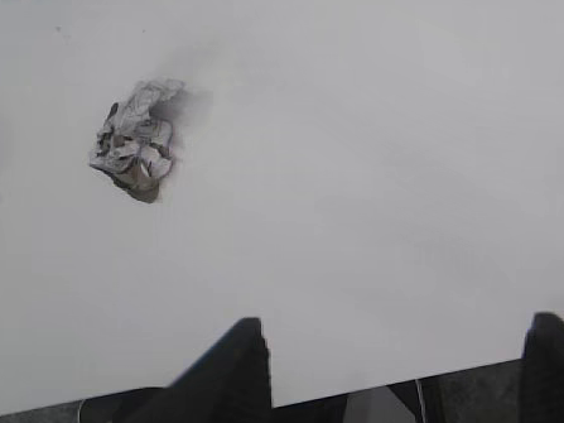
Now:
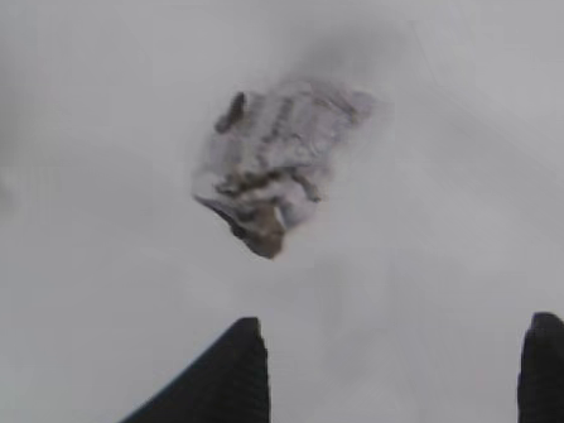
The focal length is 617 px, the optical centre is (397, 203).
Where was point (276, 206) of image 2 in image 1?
[141, 164]
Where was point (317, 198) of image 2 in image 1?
[170, 157]
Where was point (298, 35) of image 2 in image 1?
[142, 59]
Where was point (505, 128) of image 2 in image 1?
[282, 88]
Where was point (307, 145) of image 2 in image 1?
[134, 108]
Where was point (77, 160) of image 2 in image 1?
[29, 163]
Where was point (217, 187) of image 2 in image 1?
[96, 153]
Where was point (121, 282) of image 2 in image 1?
[64, 238]
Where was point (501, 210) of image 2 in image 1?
[296, 143]
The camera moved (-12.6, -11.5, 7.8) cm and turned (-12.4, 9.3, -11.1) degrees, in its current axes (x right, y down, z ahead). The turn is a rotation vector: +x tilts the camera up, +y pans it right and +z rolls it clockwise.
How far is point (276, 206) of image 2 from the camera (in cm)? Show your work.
Same point in image 1: (141, 164)
Lens distortion: small
Corrected for the turn = (141, 164) rotated by (12.4, -9.3, 11.1) degrees = (26, -51)
Shift in y = -51 - 206 = -257 px
Pixels from centre = -51 - 203 = -254 px
Depth = (focal length * move down - pixels from centre * move ahead) / shift = (617 * (-11.5) - (-254) * 7.8) / (-257) = (-7095.5 - (-1981.2)) / (-257) = -5114.3 / (-257) = 19.9 cm
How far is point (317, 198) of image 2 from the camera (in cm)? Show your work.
Same point in image 1: (170, 157)
Lens distortion: small
Corrected for the turn = (170, 157) rotated by (12.4, -9.3, 11.1) degrees = (62, -51)
Shift in x = 62 - 317 = -255 px
Pixels from centre = 62 - 397 = -335 px
Depth = (focal length * move right - pixels from centre * move ahead) / shift = (617 * (-12.6) - (-335) * 7.8) / (-255) = (-7774.2 - (-2613)) / (-255) = -5161.2 / (-255) = 20.2 cm
